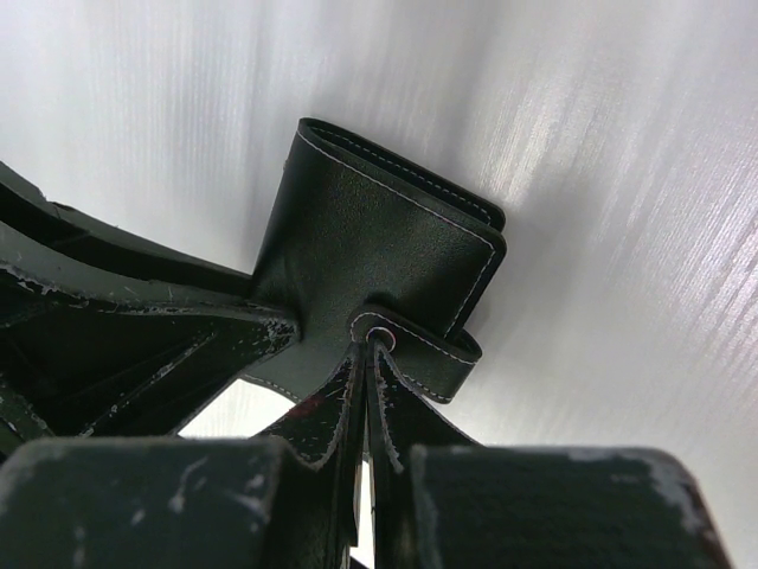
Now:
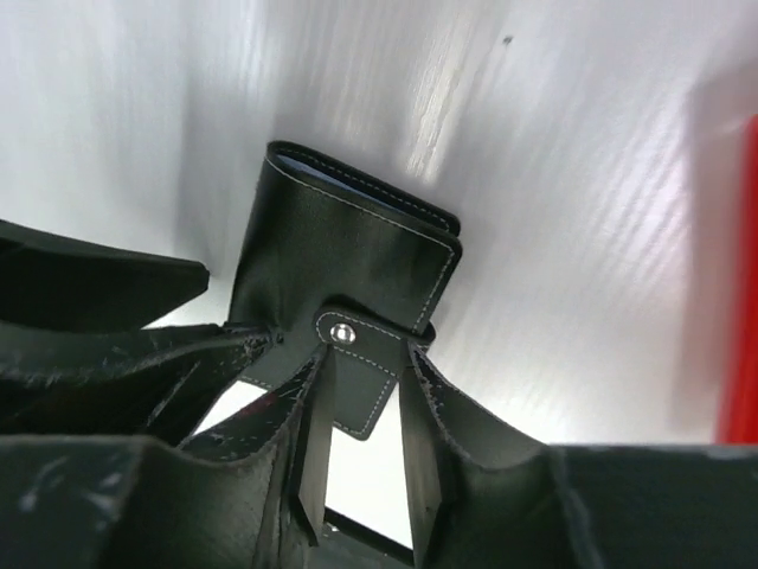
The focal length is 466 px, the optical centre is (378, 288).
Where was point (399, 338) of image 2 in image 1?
[431, 344]
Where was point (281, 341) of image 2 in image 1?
[301, 341]
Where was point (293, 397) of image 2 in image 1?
on the gripper
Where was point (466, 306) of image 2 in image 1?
[513, 322]
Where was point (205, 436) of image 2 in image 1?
on the gripper
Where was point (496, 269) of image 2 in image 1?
[552, 277]
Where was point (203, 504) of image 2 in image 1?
on the gripper
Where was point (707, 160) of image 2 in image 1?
out of view
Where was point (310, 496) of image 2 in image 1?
on the gripper
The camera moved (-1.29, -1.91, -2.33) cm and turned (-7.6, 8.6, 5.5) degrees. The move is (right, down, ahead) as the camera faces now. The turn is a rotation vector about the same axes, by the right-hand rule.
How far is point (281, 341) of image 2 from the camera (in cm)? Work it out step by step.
In image 1: (301, 341)
Lens distortion: small
With the camera's turn undone = (301, 341) rotated by (7.6, -8.6, -5.5) degrees = (230, 290)
Parallax in x = 230 - 281 = -51 px
Pixels from centre = 230 - 378 = -148 px
Depth = (focal length * move right - pixels from centre * move ahead) / parallax = (466 * (-1.29) - (-148) * (-2.33)) / (-51) = (-601.14 - 344.84) / (-51) = -945.98 / (-51) = 18.5 cm
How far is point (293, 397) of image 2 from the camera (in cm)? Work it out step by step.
In image 1: it moves with the camera, so can't triangulate
Depth by eye ~ 9.6 cm
